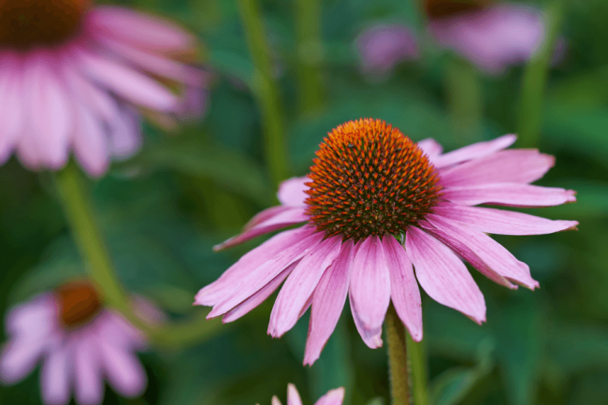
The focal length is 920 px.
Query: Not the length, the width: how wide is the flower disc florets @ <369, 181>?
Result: 33 millimetres.
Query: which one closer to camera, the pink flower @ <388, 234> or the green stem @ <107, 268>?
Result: The pink flower.
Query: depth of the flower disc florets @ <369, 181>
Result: 227 millimetres.
